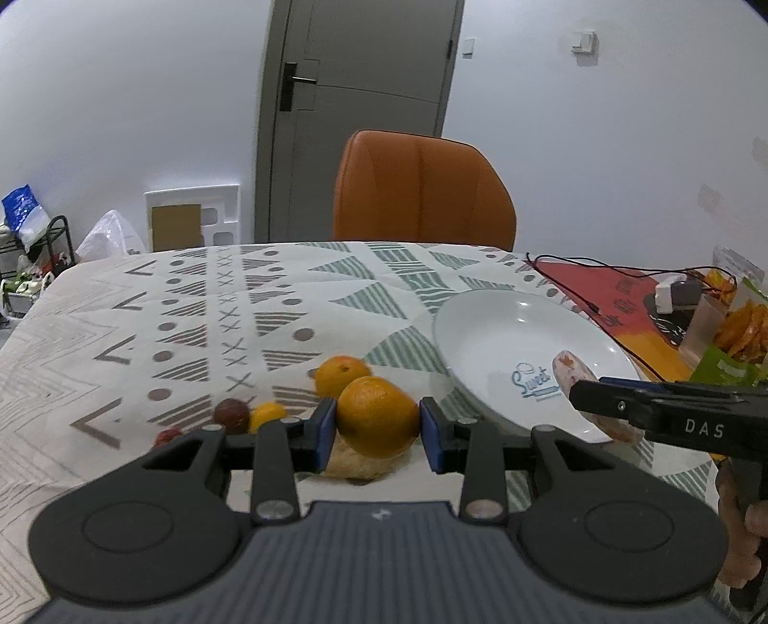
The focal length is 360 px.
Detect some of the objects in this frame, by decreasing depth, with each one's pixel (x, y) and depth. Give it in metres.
1. gray door: [349, 66]; 1.294 m
2. white plastic bag: [112, 235]; 1.152 m
3. brown leather chair: [390, 186]; 0.718 m
4. white plate: [500, 347]; 0.334 m
5. brown potato: [344, 462]; 0.200 m
6. red strawberry: [166, 436]; 0.181 m

